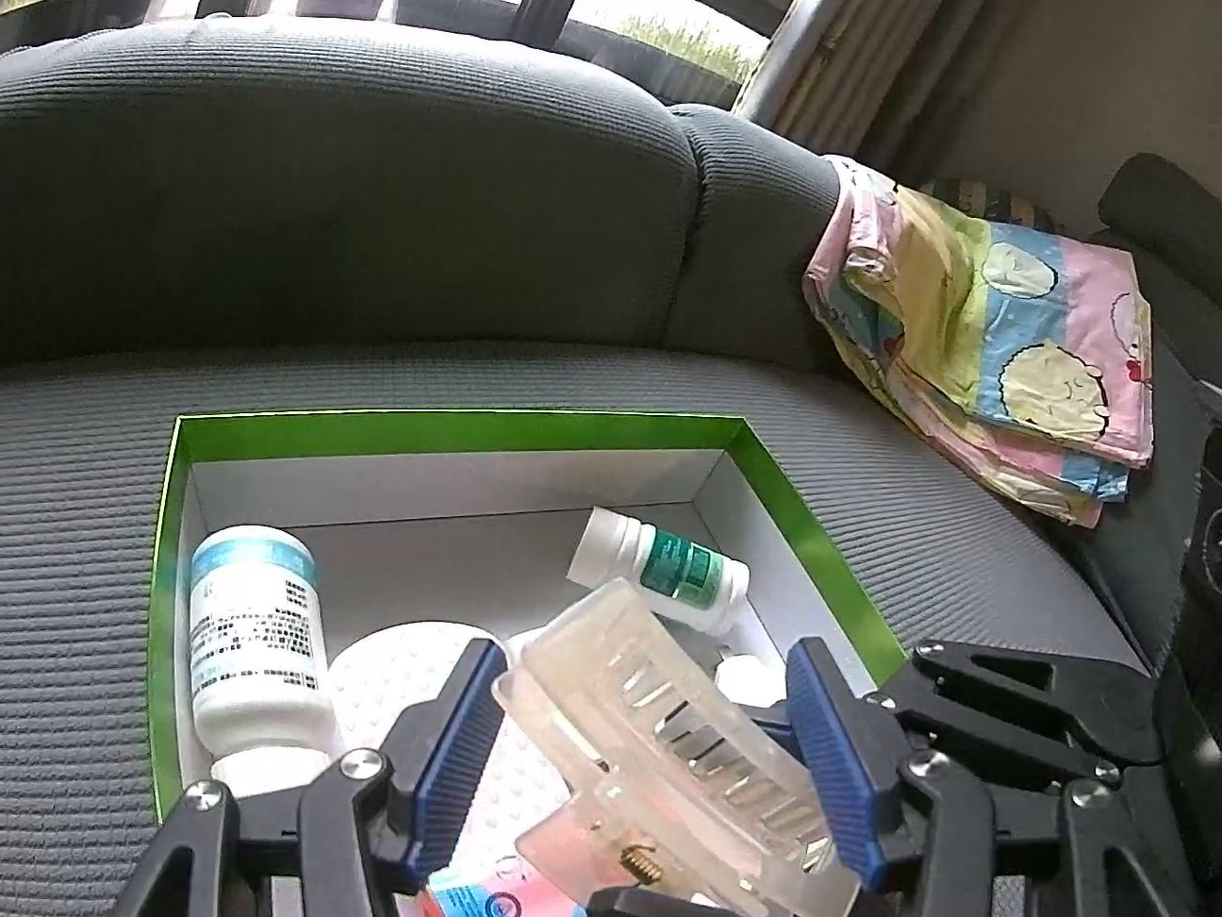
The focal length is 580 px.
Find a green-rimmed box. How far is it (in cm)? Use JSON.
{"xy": [426, 516], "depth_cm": 25.8}
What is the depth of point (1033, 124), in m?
0.86
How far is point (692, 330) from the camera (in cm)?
52.5
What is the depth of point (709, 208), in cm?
47.3
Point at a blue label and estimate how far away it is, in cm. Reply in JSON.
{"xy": [242, 546], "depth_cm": 15.7}
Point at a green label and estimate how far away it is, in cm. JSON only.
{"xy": [683, 572], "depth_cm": 25.5}
